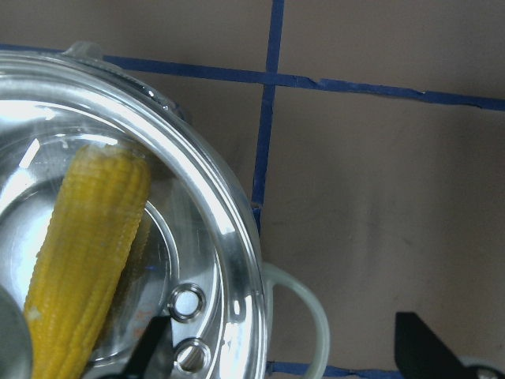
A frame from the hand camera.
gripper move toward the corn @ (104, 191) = left by 3.7 in, then up by 2.1 in, then forward by 1.9 in
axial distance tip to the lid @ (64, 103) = 1.0 in
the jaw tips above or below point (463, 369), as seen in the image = above
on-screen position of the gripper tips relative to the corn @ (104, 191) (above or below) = below
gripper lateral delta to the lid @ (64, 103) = left by 4.1 in
